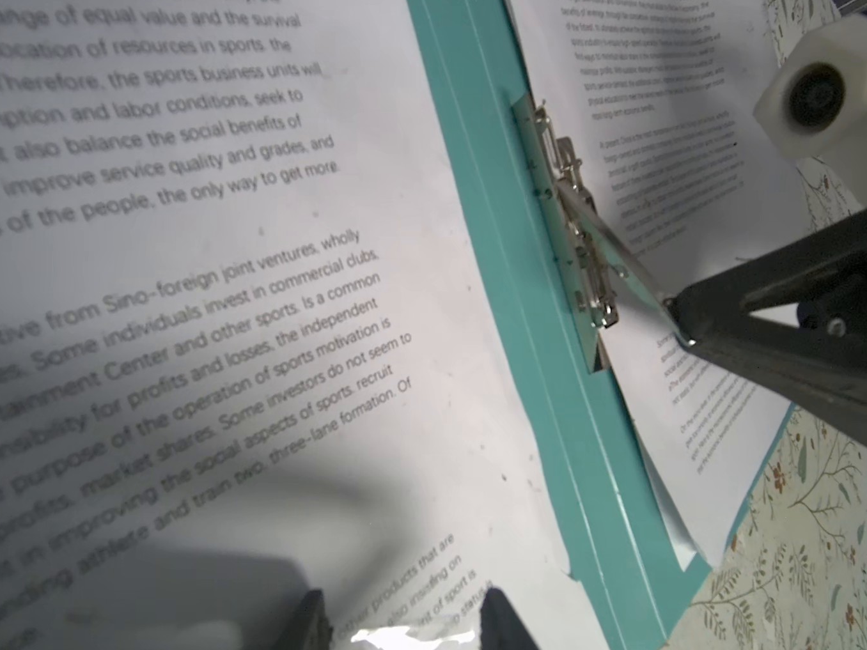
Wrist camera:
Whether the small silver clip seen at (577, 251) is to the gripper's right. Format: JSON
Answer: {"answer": true}
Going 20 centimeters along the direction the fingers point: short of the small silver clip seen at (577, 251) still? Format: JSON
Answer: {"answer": false}
